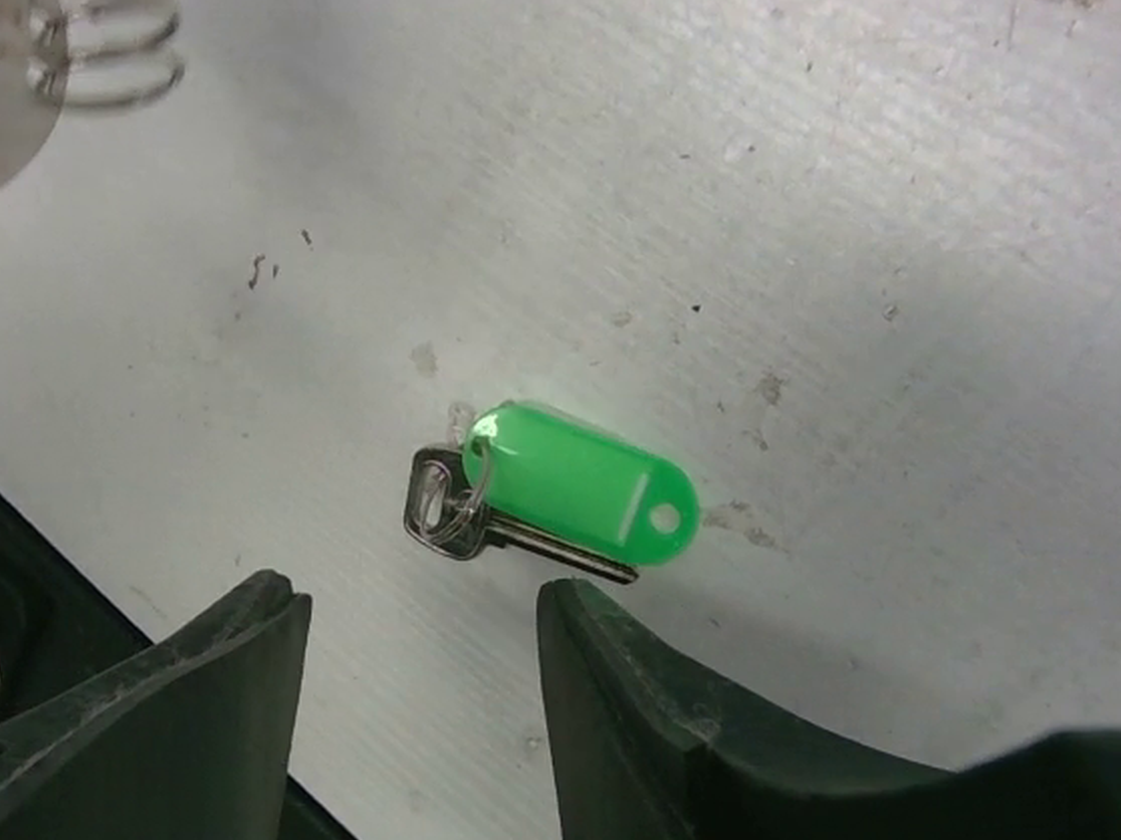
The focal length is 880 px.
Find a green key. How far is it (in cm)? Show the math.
Position in the image: (581, 483)
Endpoints: (470, 434), (693, 535)
Span in pixels = sqrt((693 - 470)**2 + (535 - 434)**2) = 245 px
Physical span ~ 4.9 cm
Depth = focal length * physical span / span in pixels = 880 * 4.9 / 245 = 17.6 cm
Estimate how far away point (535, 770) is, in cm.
19.7
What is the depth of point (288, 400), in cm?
20.7
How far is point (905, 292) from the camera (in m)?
0.146
